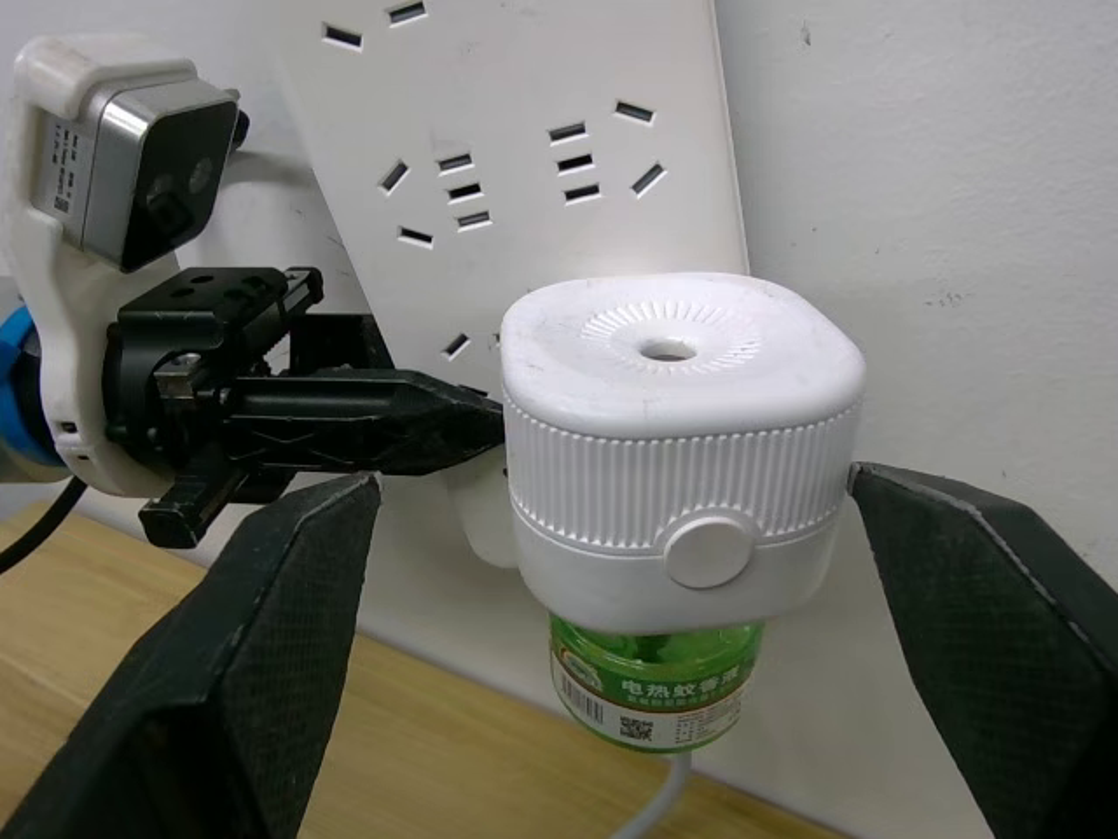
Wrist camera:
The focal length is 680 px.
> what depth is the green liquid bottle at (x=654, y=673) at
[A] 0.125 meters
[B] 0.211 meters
A
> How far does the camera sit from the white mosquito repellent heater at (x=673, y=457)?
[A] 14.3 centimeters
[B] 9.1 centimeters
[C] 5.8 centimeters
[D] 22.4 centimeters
B
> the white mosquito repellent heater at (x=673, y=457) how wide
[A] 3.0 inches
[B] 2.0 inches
B
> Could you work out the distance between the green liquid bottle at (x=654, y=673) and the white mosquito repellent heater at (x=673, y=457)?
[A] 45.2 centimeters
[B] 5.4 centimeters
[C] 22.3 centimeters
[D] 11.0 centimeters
B
